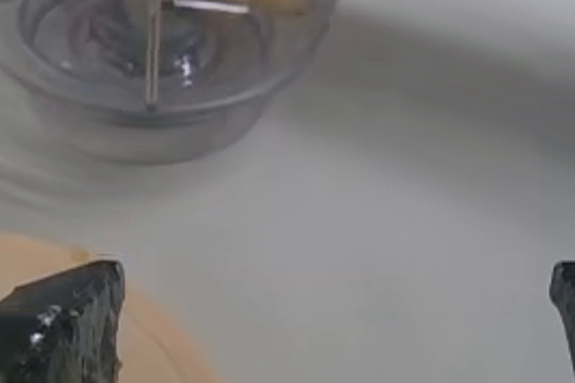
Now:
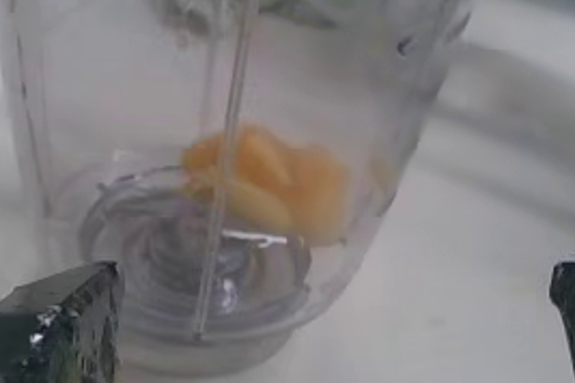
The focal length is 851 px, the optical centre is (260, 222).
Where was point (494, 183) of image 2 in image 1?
out of view
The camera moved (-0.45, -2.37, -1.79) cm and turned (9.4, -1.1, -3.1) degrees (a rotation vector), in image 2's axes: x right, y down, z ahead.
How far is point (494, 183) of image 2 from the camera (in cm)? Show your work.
In image 1: out of view, so can't triangulate
Depth ≈ 36.4 cm
